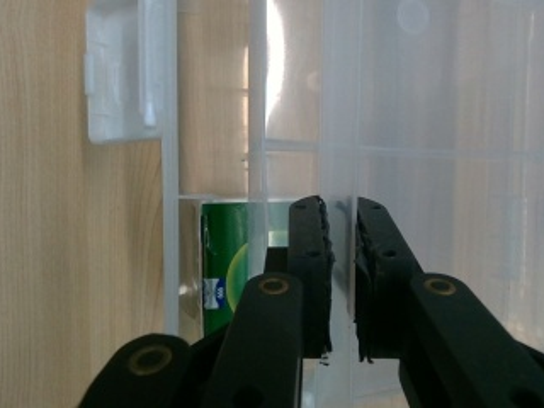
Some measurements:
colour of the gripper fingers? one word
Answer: Black
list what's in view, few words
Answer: gripper fingers, clear plastic box, printed item inside, wood-look surface
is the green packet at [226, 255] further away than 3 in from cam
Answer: Yes.
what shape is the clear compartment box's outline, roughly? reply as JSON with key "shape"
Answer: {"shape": "rectangular"}
